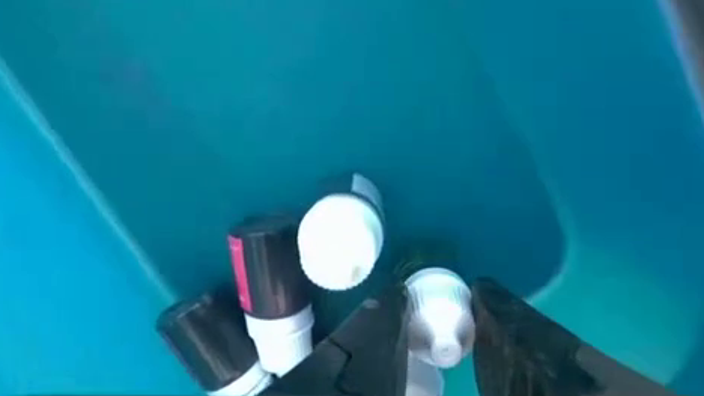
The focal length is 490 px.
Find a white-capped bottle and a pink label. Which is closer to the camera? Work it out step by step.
White-capped bottle: pixel (339, 243), depth ≈ 9.7 cm
Pink label: pixel (239, 273), depth ≈ 11.8 cm
Compare the depths: 9.7 < 11.8
Answer: white-capped bottle
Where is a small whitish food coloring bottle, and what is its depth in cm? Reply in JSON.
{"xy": [436, 316], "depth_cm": 9.7}
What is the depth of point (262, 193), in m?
0.13
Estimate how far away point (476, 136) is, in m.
0.13
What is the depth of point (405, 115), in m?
0.12
